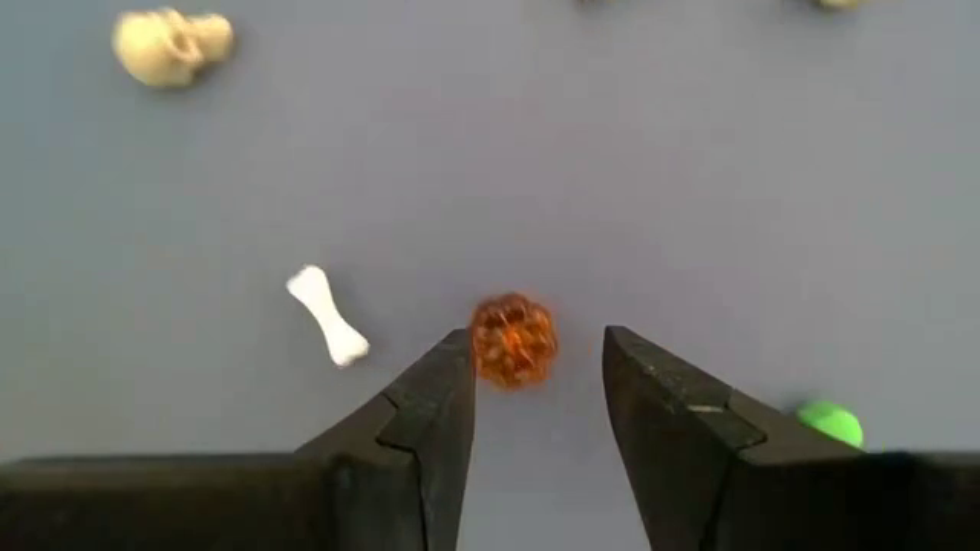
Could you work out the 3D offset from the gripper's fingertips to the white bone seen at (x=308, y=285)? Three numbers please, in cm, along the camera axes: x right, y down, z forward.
[-5.5, -1.6, 1.4]

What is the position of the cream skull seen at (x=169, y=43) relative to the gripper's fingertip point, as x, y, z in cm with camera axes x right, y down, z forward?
[-8.4, -7.2, 0.4]

